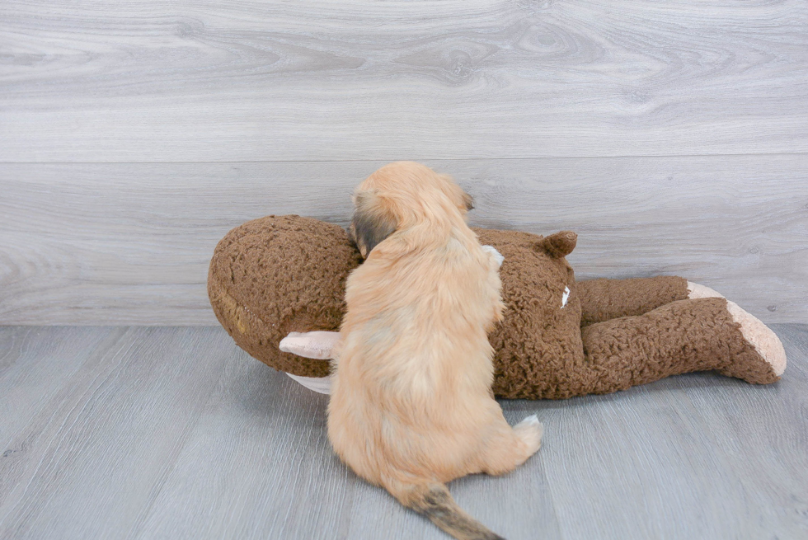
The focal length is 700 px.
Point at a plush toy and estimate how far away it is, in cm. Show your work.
Location: (533, 327)
Edges: (208, 282), (781, 348)
Span in the image = √((781 − 208)² + (348 − 282)²) = 577 px
Physical span ≈ 46.0 cm
Depth = focal length × physical span ÷ span in the image = 700 × 46.0 ÷ 577 = 55.8 cm
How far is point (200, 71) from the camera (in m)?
0.610
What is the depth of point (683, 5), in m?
0.585
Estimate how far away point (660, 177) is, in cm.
63.1
